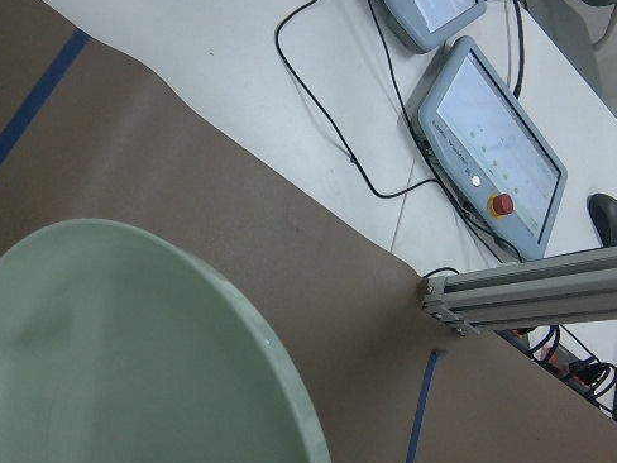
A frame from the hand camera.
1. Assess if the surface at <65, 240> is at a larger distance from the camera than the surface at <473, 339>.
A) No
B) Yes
A
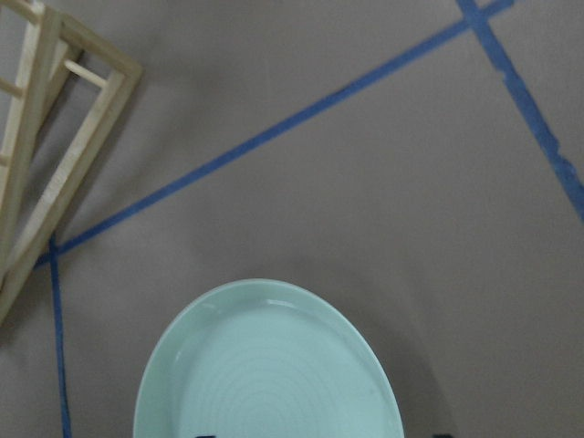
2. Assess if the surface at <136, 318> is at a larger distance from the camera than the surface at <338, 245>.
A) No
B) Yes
B
